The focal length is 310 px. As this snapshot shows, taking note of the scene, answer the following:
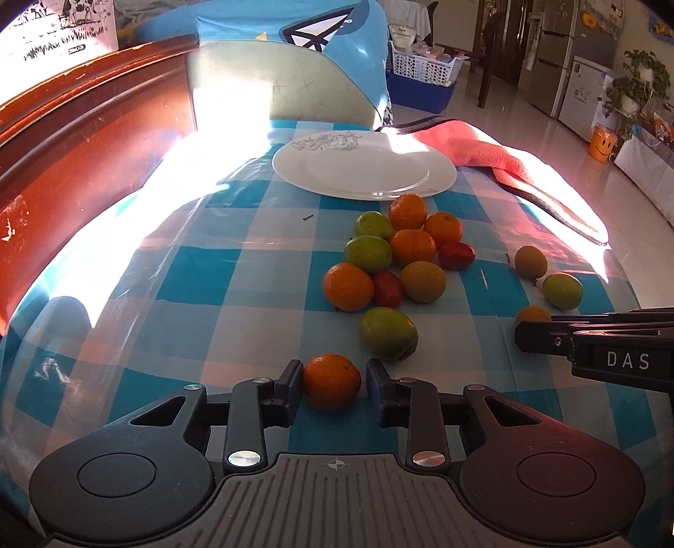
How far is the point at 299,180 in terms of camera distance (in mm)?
289

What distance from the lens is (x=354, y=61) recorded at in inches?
14.61

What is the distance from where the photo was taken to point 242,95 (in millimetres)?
419

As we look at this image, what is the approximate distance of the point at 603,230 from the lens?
0.28 meters

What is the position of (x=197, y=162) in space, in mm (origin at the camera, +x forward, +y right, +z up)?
(355, -182, 167)

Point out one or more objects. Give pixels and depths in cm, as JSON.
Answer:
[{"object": "mandarin", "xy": [332, 382], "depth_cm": 13.8}]

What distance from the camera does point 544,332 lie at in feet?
0.48

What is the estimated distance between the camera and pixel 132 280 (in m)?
0.21

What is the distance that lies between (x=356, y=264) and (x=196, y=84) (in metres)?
0.45

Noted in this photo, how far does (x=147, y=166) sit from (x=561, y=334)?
46.3cm

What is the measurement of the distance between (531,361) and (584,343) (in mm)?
91

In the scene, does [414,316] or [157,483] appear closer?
[157,483]

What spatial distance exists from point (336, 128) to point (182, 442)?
1.535ft

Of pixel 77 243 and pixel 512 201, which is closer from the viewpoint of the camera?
pixel 77 243

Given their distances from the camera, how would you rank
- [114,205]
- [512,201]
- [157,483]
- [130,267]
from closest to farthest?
[157,483] → [130,267] → [114,205] → [512,201]

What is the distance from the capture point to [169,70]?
0.32m

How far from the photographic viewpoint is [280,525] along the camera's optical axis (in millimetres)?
42

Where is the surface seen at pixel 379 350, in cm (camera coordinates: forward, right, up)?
(16.7, 2.2, -3.2)
